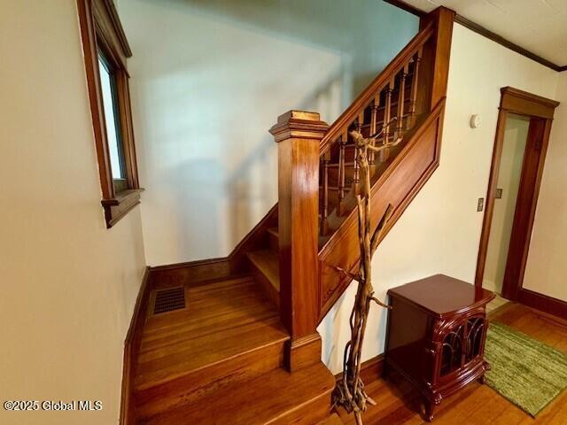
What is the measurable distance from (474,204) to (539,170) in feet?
3.74

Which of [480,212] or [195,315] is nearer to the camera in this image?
[195,315]

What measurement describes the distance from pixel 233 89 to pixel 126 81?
735 millimetres

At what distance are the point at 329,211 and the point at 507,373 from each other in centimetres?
177

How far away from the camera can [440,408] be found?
4.91 feet

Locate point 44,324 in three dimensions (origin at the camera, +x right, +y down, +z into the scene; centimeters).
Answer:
(-44, 21, 44)

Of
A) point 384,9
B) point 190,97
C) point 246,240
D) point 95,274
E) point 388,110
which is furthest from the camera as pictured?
point 384,9

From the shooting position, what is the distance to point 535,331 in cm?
219

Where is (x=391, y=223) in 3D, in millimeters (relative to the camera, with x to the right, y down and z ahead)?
(686, 71, 1503)

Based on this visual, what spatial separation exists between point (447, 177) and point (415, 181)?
388 millimetres

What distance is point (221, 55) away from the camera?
6.04 ft

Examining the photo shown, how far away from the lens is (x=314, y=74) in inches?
87.0

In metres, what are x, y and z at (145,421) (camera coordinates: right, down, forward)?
(-0.60, 0.91, 1.03)

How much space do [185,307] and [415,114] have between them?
202 cm

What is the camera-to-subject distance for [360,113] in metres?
1.32

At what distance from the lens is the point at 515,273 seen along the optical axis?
260 centimetres

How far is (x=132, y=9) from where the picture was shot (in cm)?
158

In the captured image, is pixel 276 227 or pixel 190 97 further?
pixel 276 227

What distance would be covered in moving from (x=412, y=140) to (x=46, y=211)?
66.4 inches

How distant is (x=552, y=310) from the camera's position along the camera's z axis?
2375 mm

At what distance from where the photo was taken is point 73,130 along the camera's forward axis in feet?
2.26

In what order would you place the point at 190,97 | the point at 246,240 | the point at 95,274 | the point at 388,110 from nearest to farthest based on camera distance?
the point at 95,274
the point at 388,110
the point at 190,97
the point at 246,240

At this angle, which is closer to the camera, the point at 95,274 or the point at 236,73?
the point at 95,274
